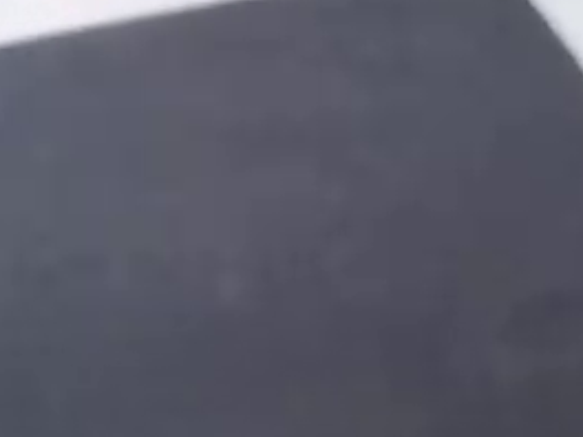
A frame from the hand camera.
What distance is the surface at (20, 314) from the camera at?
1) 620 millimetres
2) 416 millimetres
1
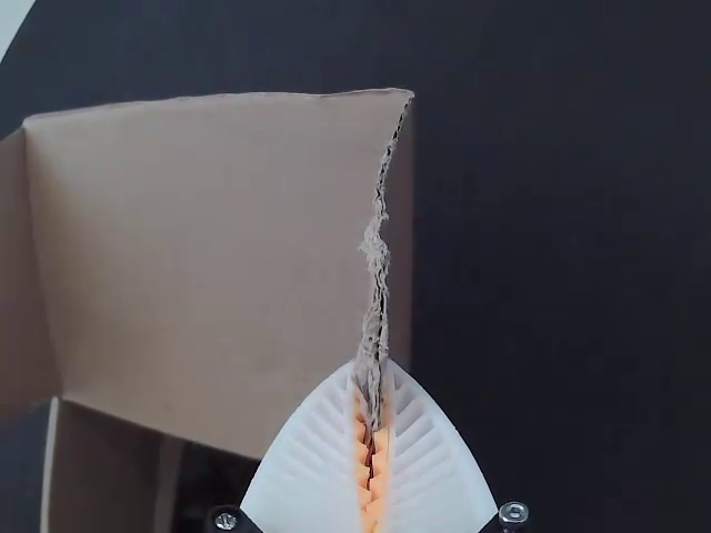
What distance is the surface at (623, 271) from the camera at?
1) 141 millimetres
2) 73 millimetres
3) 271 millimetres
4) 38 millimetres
3
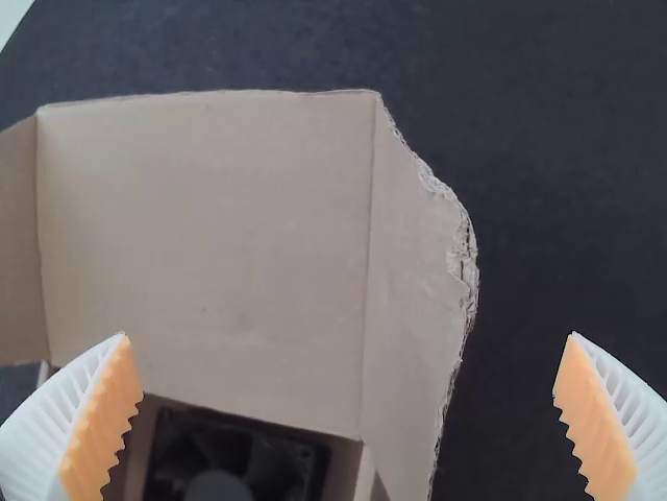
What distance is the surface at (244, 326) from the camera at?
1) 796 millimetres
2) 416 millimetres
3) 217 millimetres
3
